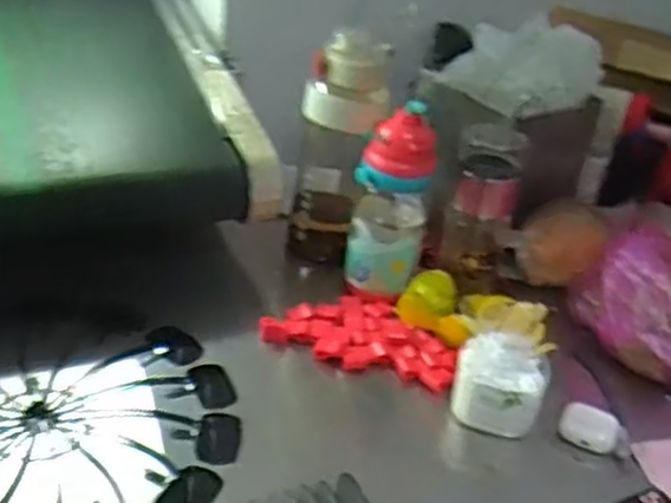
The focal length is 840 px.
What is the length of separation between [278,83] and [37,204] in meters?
0.575

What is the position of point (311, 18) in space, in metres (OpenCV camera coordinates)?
(-0.035, -0.337, 1.217)

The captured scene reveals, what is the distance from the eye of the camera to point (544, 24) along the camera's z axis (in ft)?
3.269

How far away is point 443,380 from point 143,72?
0.482 m

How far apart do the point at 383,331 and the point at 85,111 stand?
386mm

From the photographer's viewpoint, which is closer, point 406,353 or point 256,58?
point 406,353

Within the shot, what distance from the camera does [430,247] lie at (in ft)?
3.194

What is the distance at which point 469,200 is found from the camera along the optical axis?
847 millimetres

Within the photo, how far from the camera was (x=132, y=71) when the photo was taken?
94.7 centimetres

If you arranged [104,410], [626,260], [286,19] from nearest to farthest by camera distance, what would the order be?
[104,410], [626,260], [286,19]

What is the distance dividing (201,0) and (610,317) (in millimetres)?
631

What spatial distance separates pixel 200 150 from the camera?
0.874 metres

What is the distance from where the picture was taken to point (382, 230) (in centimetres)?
92.2

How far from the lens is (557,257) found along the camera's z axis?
36.26 inches

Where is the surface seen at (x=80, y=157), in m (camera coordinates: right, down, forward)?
(-0.248, -0.092, 0.812)

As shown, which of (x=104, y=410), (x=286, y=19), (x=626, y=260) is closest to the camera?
(x=104, y=410)

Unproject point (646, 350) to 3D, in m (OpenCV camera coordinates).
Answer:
(0.293, 0.093, 0.805)

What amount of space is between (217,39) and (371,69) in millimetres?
269

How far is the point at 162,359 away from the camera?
0.785m

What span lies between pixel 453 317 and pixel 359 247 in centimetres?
12.4

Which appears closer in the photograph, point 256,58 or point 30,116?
point 30,116

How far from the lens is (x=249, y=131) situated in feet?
2.950
